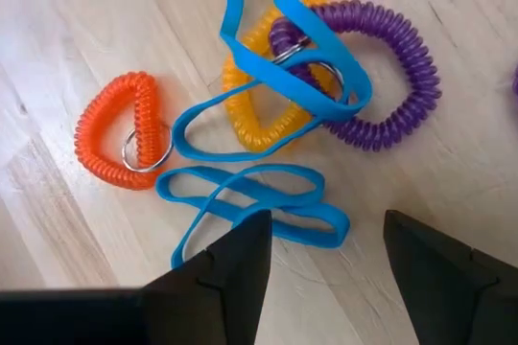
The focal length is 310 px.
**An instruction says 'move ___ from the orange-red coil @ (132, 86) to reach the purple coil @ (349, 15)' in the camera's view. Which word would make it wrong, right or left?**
left

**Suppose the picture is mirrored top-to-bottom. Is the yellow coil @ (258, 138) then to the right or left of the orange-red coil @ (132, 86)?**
right

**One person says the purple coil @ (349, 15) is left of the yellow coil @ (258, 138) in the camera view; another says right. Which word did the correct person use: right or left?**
right

